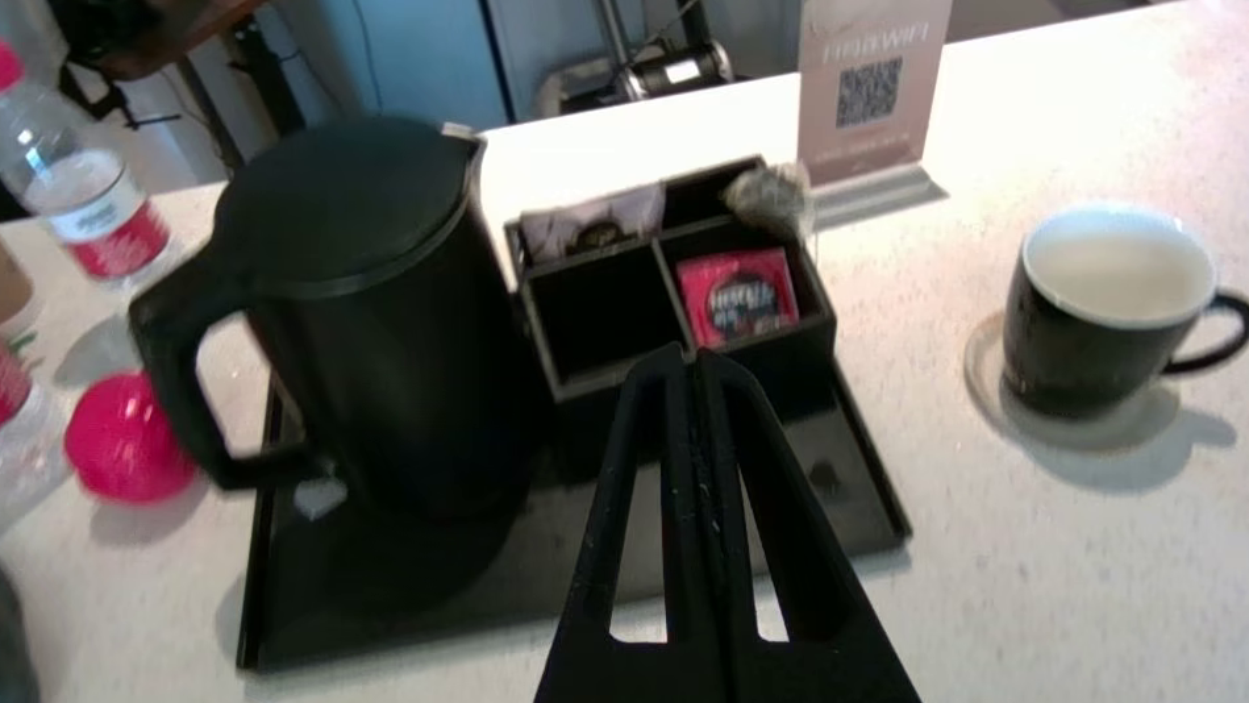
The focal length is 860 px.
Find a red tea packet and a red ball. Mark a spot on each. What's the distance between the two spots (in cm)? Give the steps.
Red tea packet: pixel (739, 296), depth ≈ 51.5 cm
Red ball: pixel (120, 445), depth ≈ 48.1 cm
Gap in the image plane ≈ 36.5 cm
Depth gap = 51.5 - 48.1 = 3.4 cm
Straight-line distance = √(gap in the image plane² + depth gap²) = √(36.5² + 3.4²) = 36.7 cm
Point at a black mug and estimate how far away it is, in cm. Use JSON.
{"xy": [1108, 311], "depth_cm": 42.6}
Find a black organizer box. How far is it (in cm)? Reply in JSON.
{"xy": [667, 294], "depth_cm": 50.5}
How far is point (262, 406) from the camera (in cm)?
56.9
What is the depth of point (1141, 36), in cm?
66.6
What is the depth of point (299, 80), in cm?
180.6
